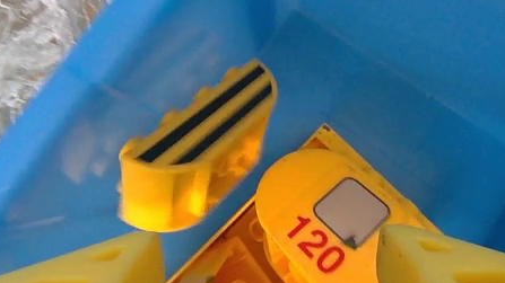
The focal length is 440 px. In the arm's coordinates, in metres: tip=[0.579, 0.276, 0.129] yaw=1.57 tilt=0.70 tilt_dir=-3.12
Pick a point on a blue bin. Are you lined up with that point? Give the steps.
Blue bin: at (427, 14)
Going straight down, the gripper lands at: (272, 233)
Gap right in the image ≈ 0.051 m
Gap up in the image ≈ 0.066 m
Image right, in the arm's axes = (cos(yaw), sin(yaw)) = (cos(1.57), sin(1.57)) = (0.001, 1.000)
Image up, in the arm's axes = (-sin(yaw), cos(yaw)) = (-1.000, 0.001)
Move = gap right * image right + gap up * image up = 0.051 * (0.001, 1.000) + 0.066 * (-1.000, 0.001) = (-0.066, 0.051) m
New position = tip + move = (0.579, 0.276) + (-0.066, 0.051) = (0.513, 0.327) m
Length of the move = sqrt((-0.066)^2 + 0.051^2) = 0.083 m
Lined up (within 0.02 m)? 0.083 >= 0.02, so no
